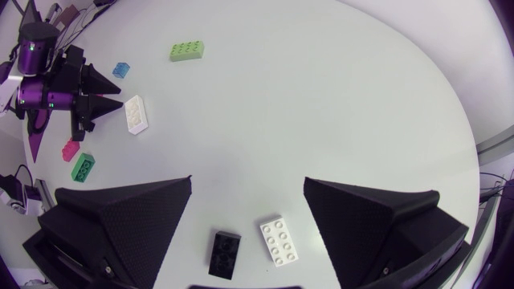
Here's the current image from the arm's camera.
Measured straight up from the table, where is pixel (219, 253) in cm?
Its height is 2.1 cm.
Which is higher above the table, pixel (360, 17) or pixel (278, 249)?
Pixel (278, 249) is higher.
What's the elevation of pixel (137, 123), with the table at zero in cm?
Its height is 1.9 cm.
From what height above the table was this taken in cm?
It's 25.0 cm up.
